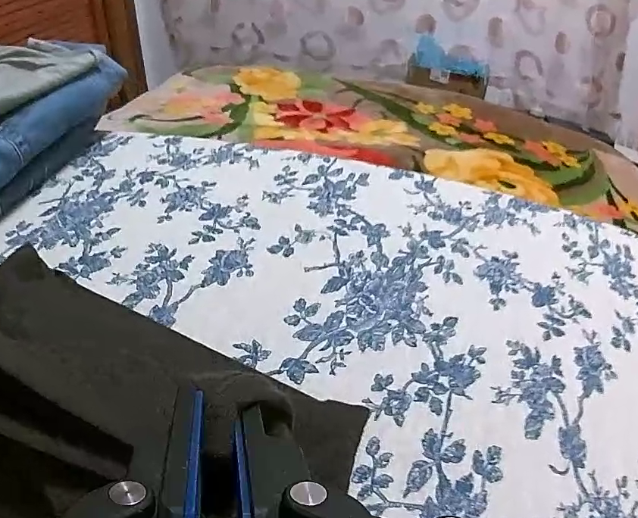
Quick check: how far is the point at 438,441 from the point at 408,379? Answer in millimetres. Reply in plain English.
Just about 38 millimeters.

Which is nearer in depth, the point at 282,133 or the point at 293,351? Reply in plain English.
The point at 293,351 is nearer.

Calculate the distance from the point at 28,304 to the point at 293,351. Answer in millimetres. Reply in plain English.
About 152 millimeters.

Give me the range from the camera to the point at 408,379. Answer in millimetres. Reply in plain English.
234 millimeters or so.

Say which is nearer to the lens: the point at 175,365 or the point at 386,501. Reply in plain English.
The closer one is the point at 386,501.

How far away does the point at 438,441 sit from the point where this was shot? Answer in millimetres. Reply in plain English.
Maybe 205 millimeters.

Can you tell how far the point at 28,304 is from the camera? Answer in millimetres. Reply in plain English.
The point at 28,304 sits about 232 millimeters away.

